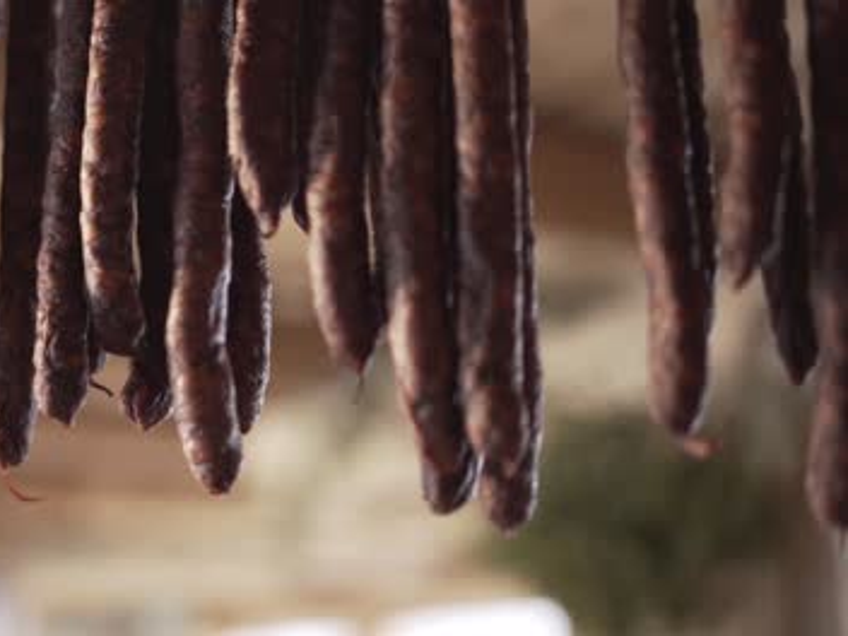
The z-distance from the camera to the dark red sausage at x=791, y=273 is 1.23 m.
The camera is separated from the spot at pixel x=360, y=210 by 1.27 m.
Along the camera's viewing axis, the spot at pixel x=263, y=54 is 1.30 m out.
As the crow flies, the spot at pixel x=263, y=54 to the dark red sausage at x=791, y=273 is 0.26 m.
